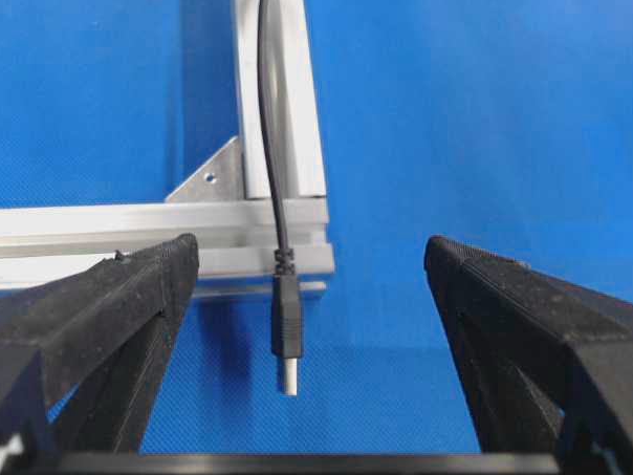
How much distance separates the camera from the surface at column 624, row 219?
29.4cm
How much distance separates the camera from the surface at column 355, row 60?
30.9cm
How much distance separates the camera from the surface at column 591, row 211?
29.3cm
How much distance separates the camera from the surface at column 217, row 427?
23.2cm
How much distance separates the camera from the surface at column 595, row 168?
30.3cm
